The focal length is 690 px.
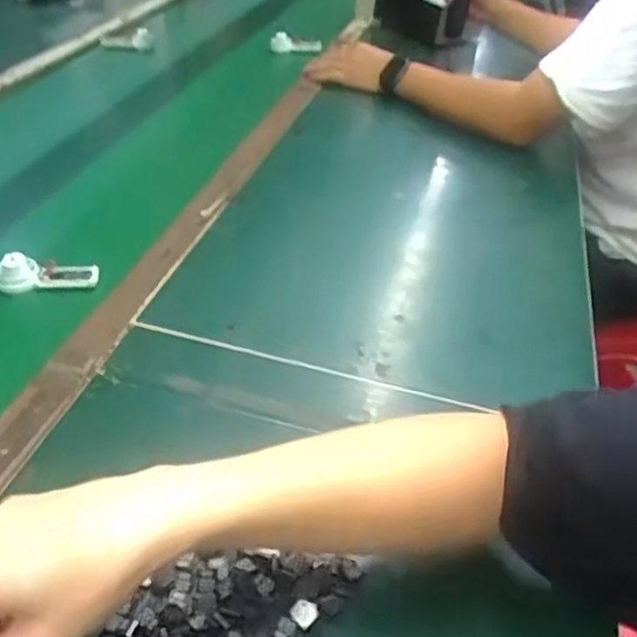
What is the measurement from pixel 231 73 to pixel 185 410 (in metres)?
0.823

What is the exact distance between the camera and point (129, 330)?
59.1cm

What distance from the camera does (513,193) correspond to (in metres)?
0.828

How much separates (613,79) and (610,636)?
0.649 m

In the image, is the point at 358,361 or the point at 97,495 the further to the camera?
the point at 358,361

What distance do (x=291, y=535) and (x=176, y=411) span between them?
211 mm

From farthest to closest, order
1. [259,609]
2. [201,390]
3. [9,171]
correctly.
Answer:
[9,171] > [201,390] > [259,609]

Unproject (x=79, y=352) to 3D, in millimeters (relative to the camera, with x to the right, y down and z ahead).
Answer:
(-195, 28, 558)

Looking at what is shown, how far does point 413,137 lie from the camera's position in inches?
35.53

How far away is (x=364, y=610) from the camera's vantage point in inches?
16.29

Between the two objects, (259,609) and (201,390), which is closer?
(259,609)

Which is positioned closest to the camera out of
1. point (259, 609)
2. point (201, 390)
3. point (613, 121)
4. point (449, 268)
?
point (259, 609)

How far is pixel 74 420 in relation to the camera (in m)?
0.514

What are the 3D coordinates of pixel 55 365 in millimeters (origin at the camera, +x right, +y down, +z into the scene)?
(-210, 37, 545)

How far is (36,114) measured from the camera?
1077 mm

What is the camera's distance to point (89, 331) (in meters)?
0.577

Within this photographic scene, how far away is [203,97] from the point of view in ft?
3.925

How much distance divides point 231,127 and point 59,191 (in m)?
0.307

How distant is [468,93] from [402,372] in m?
0.511

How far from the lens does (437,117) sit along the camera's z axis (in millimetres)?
1037

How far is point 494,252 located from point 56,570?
2.108 ft

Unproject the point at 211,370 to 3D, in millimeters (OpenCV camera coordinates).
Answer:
(-87, 42, 556)
